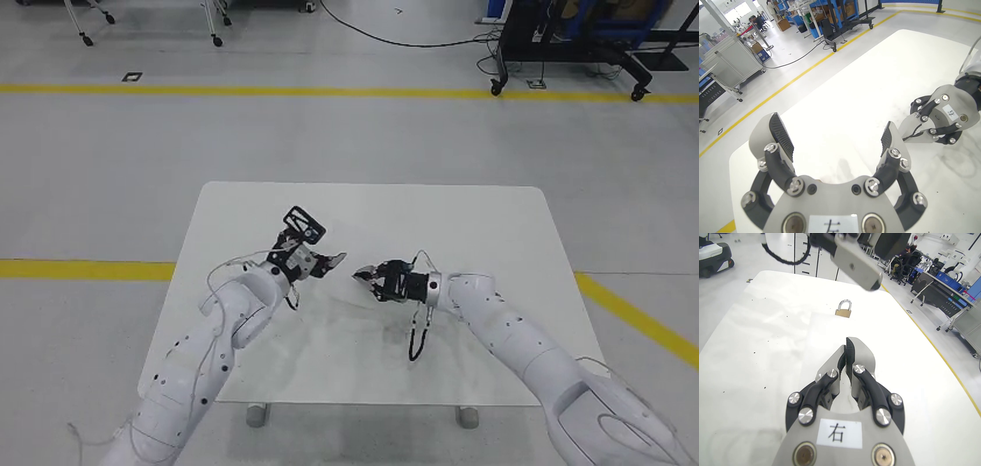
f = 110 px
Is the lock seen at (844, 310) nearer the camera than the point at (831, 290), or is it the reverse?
the lock seen at (844, 310)
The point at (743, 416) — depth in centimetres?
about 12.8 cm
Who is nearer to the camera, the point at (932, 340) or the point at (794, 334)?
the point at (794, 334)
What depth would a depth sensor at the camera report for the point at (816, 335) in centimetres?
about 25.0 cm
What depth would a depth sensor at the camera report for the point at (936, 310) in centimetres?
about 290.9 cm
